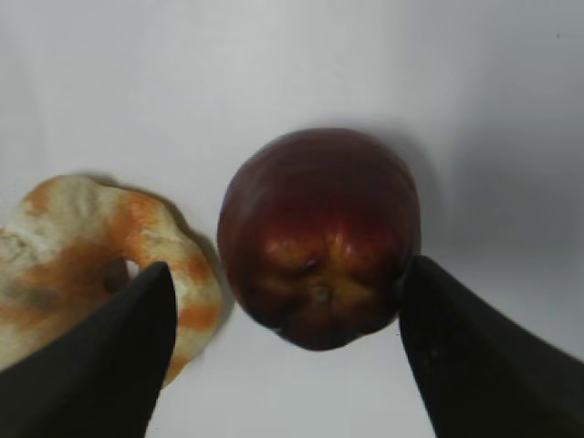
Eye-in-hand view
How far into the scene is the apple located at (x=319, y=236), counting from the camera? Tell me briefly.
I'd estimate 12.0 centimeters.

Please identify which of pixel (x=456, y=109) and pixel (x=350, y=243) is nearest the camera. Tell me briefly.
The nearer one is pixel (x=350, y=243).

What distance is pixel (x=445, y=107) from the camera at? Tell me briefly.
I'd estimate 17.5 centimeters.

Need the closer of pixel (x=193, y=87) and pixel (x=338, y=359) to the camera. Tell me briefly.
Should be pixel (x=193, y=87).

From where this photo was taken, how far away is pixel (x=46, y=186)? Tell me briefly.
It's 19.2 centimeters away.

